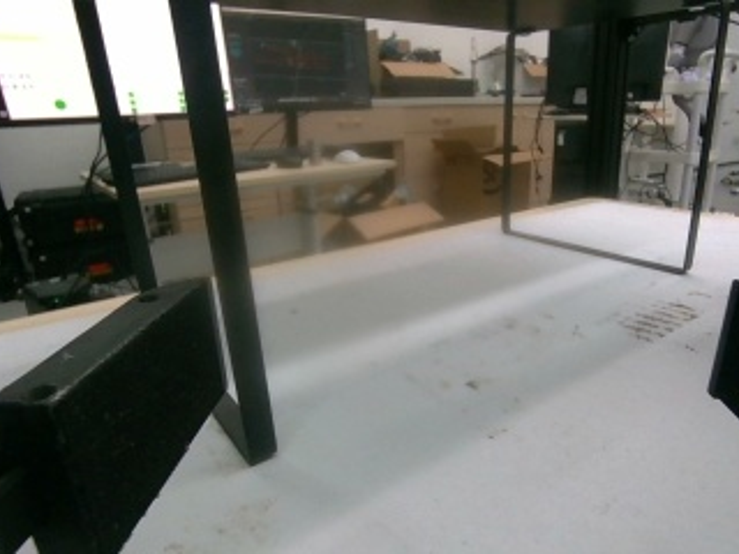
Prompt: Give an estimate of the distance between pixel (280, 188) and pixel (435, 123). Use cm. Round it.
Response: 52 centimetres

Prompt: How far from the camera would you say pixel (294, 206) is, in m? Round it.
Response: 1.26 metres

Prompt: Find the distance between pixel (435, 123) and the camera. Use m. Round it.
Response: 1.46 metres

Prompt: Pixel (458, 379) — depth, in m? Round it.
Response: 0.26 metres

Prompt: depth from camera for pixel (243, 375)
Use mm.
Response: 197 millimetres

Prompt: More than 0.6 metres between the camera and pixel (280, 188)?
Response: yes

